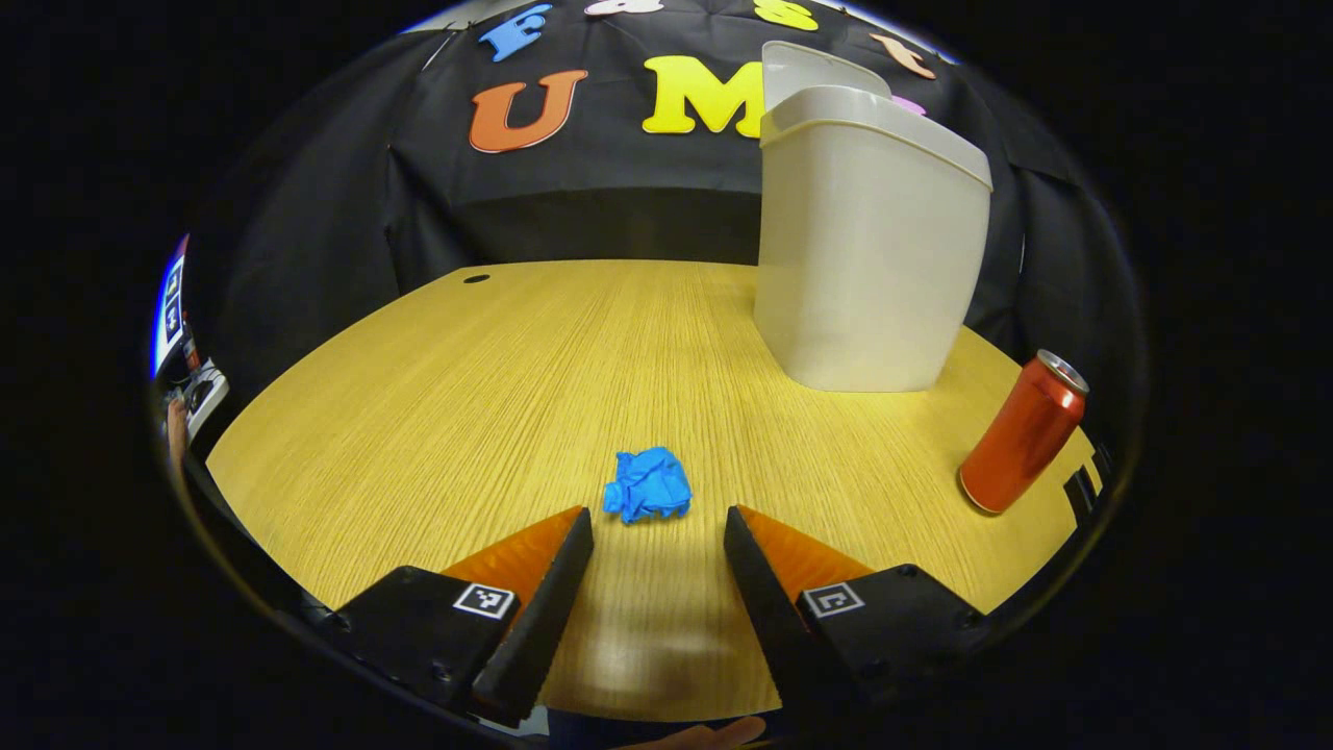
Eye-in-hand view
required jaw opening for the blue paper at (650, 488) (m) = 0.04
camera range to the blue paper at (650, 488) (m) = 0.14
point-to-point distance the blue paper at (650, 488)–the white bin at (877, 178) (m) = 0.24
